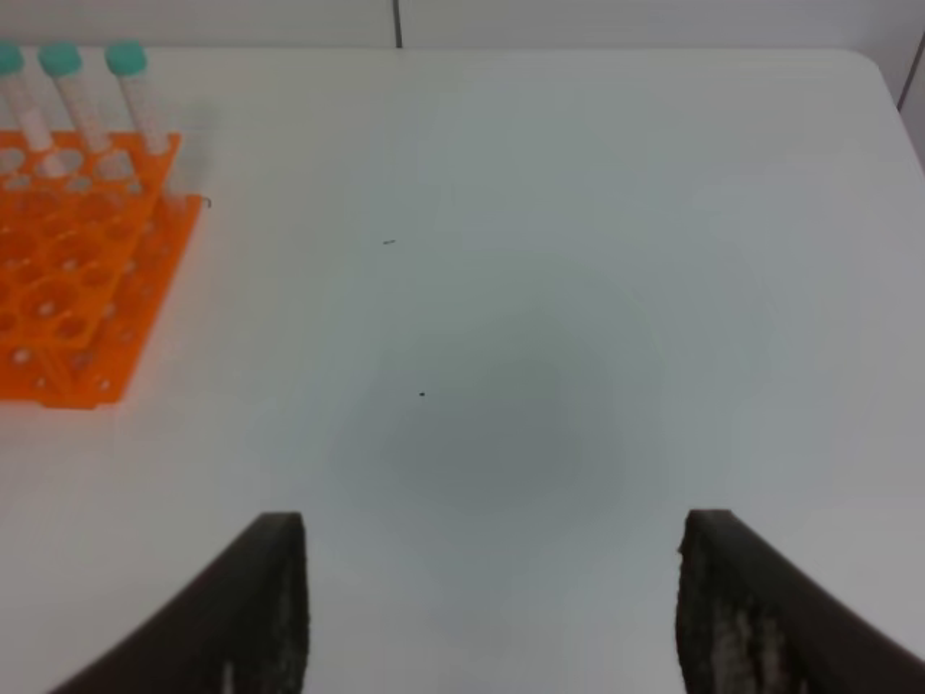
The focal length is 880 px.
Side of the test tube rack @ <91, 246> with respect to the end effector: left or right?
left
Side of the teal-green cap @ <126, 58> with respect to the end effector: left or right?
left
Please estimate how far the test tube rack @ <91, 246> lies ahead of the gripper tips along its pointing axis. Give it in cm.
35cm
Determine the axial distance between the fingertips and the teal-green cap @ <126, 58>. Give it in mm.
403mm
